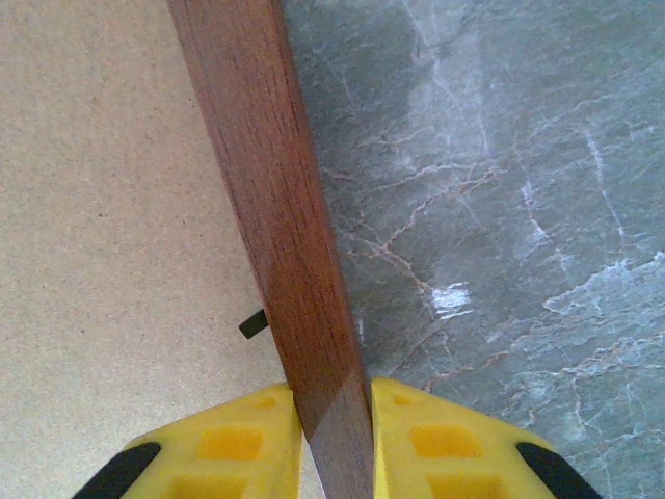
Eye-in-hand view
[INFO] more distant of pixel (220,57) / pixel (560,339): Pixel (560,339)
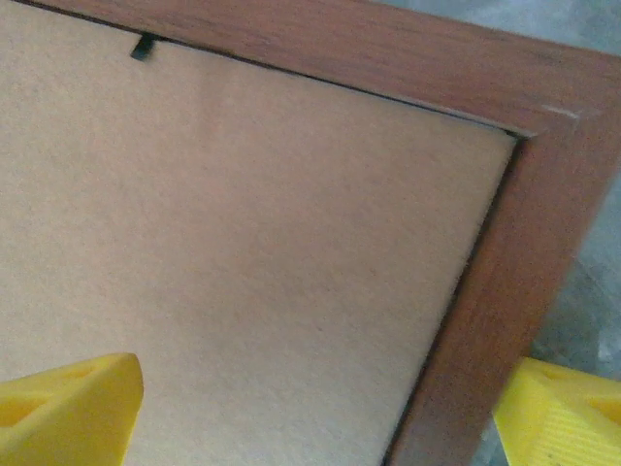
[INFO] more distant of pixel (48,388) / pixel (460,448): Pixel (460,448)
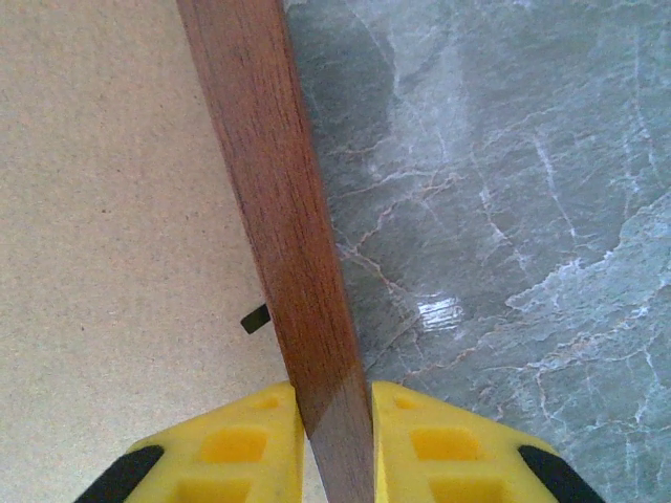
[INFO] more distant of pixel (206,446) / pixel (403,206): Pixel (403,206)
